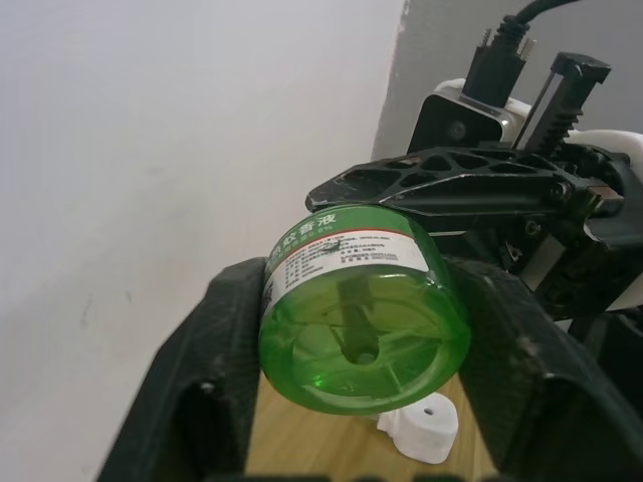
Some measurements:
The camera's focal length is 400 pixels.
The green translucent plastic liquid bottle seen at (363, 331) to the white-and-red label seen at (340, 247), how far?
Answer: roughly 17 mm
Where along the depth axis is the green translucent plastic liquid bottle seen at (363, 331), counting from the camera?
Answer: roughly 77 mm
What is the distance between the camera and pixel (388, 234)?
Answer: roughly 79 mm
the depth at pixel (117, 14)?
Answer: roughly 234 mm
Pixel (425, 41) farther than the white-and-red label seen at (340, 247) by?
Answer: roughly 536 mm
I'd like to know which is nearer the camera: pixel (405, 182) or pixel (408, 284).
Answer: pixel (408, 284)
